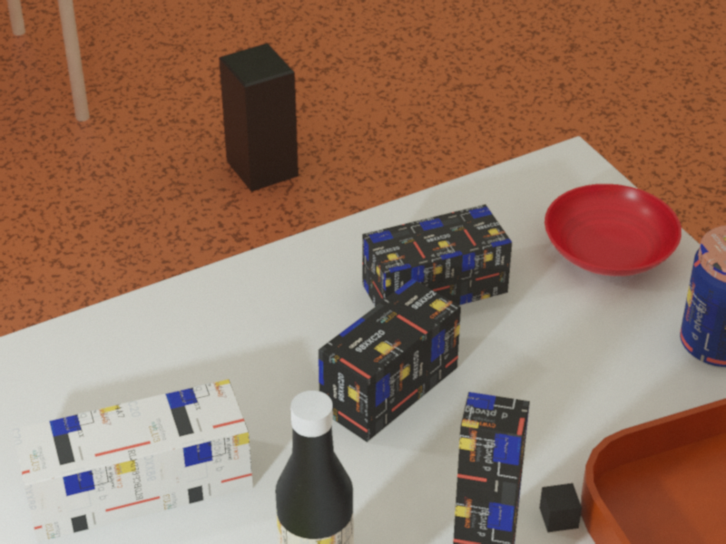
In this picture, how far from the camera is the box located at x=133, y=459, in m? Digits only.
1.26
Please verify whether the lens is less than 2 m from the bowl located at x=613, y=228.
Yes.
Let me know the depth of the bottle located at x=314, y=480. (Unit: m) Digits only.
1.12
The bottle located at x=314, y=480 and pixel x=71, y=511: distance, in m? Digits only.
0.27
